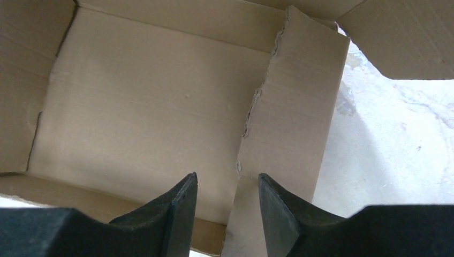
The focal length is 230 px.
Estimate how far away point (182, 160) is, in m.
0.233
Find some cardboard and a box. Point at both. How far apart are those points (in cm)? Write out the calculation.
Cardboard: at (292, 108), depth: about 16.2 cm
Box: at (158, 90), depth: about 23.8 cm
Gap in the image plane: about 12.0 cm
Depth gap = 23.8 - 16.2 = 7.6 cm
Straight-line distance = sqrt(gap in the image plane^2 + depth gap^2) = sqrt(12.0^2 + 7.6^2) = 14.2 cm
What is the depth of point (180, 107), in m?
0.237
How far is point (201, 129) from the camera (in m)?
0.236
